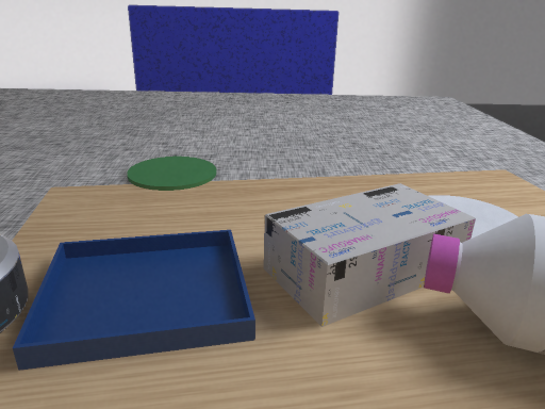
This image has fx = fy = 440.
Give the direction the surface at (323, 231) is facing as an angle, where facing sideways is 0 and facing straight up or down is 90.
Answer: 90°
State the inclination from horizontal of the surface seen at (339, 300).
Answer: 90°
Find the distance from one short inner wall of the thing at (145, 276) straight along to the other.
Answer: 10.8 centimeters
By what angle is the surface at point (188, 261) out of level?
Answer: 0°
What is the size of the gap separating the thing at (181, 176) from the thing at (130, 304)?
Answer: 11.0 centimeters
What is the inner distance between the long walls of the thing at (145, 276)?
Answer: 9.4 centimeters
